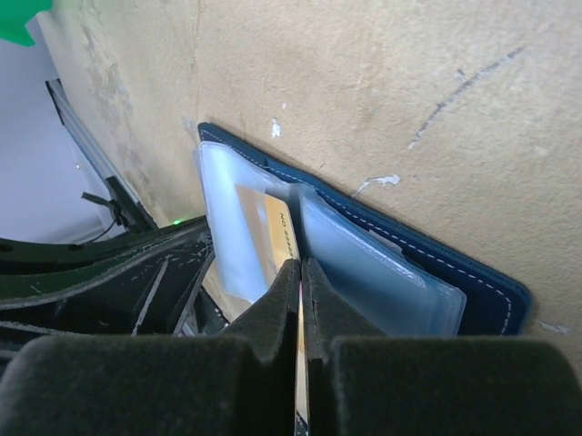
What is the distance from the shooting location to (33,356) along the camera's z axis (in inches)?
1.34

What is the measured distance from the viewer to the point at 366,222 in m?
0.126

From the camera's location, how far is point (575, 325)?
85mm

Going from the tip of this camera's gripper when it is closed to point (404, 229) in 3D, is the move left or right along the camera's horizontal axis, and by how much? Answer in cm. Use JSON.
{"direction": "right", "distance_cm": 3.0}

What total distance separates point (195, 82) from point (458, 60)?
13.5cm

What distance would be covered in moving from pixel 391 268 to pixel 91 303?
0.163 metres

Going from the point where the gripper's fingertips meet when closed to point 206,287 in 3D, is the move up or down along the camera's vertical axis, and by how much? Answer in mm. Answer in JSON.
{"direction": "down", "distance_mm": 43}

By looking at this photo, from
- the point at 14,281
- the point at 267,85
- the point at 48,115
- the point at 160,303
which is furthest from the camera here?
the point at 48,115

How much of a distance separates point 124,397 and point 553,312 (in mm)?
94

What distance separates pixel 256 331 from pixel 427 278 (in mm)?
58

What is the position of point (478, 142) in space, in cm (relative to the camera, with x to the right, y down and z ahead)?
(4.2, -1.7, 8.6)

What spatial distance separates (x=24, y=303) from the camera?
187mm

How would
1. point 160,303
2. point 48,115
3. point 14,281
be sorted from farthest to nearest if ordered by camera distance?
point 48,115 > point 160,303 > point 14,281

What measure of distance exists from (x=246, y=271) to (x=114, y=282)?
0.228 feet

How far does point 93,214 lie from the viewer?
729 mm

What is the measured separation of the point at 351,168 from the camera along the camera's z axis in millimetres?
124

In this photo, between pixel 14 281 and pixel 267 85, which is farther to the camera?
pixel 14 281

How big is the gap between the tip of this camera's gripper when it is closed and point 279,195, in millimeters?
31

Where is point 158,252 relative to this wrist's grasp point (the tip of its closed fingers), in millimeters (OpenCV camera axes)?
(-76, 1, 68)

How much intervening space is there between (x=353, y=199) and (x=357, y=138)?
22 millimetres

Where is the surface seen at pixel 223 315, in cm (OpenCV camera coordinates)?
(-5.8, 8.4, 34.2)

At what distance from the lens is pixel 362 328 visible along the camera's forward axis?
0.267 feet

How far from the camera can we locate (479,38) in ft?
0.250

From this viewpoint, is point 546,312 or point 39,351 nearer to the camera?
point 39,351

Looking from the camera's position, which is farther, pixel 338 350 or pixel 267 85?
pixel 267 85

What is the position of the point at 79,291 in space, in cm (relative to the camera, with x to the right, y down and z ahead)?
(-10.6, 3.7, 20.0)

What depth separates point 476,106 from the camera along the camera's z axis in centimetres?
8.3
